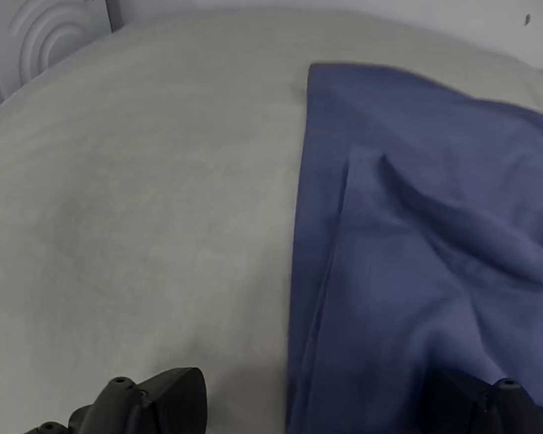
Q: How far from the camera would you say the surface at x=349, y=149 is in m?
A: about 0.200 m
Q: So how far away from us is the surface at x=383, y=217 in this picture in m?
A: about 0.158 m
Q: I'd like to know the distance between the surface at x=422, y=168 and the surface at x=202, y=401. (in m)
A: about 0.198 m
